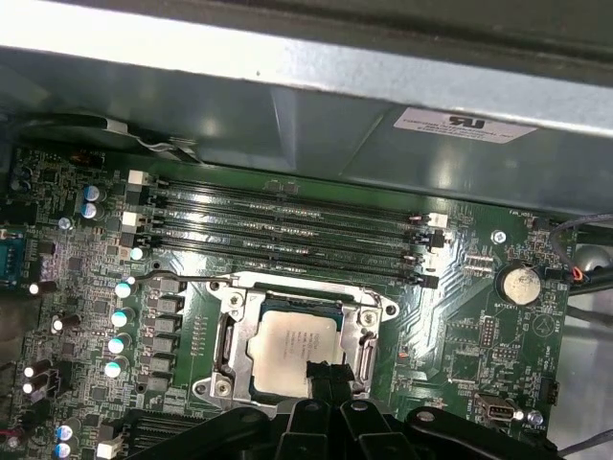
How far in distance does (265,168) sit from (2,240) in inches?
5.63

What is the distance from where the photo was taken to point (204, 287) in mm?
203

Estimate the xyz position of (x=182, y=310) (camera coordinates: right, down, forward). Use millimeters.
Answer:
(-66, 40, 202)

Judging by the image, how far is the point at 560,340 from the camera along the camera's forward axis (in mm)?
207

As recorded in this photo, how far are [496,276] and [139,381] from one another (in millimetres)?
202

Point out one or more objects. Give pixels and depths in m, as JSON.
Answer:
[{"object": "cpu", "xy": [288, 348], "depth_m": 0.196}]

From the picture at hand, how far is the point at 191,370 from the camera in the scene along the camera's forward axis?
20.3 centimetres

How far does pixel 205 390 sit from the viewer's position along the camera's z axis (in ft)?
0.664

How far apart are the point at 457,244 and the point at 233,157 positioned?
0.420 ft

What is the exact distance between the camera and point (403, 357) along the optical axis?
0.206 metres

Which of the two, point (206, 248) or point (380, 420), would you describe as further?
point (206, 248)

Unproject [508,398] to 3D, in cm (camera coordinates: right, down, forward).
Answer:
(11.1, 9.0, 20.7)

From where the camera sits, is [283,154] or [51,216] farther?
[51,216]

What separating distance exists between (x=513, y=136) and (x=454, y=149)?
21 millimetres

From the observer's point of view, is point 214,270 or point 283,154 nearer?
point 283,154

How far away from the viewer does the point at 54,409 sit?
0.202 metres

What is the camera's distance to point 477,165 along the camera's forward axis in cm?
12.9

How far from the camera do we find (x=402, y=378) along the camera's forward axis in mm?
206
